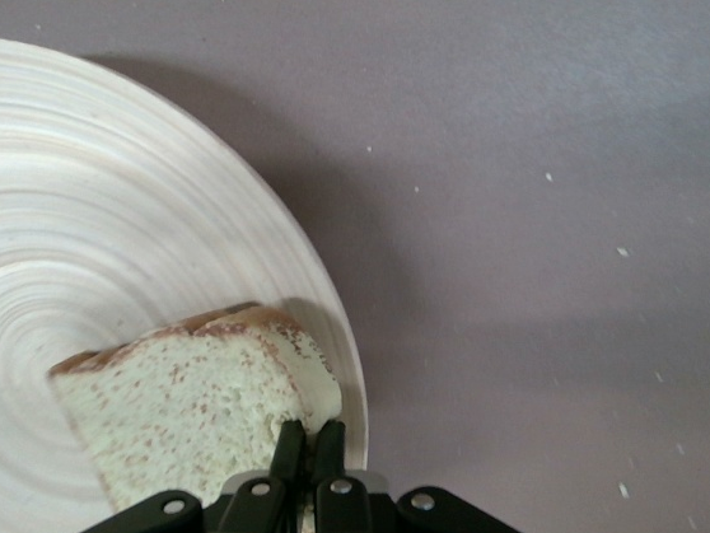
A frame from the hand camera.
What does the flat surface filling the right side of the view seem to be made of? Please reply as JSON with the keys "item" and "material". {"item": "flat surface", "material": "smooth, speckled stone-like or laminate material"}
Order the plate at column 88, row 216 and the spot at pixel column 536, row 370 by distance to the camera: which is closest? plate at column 88, row 216
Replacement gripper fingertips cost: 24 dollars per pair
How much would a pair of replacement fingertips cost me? 24 dollars per pair
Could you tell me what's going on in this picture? A black gripper is positioned at the edge of a slice of bread on a round, pale plate with a swirling pattern, set on a greyish surface.
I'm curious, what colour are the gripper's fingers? The gripper's fingers are black.
